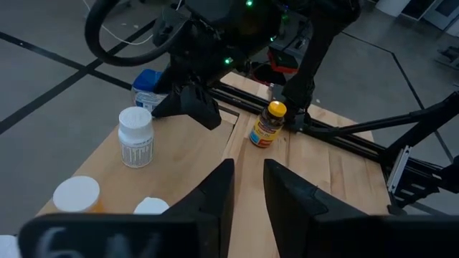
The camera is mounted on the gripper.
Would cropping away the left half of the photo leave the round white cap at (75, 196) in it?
No
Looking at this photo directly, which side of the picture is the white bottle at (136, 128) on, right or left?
Left
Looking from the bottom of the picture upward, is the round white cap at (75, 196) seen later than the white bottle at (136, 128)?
No
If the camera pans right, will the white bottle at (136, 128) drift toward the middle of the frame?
No
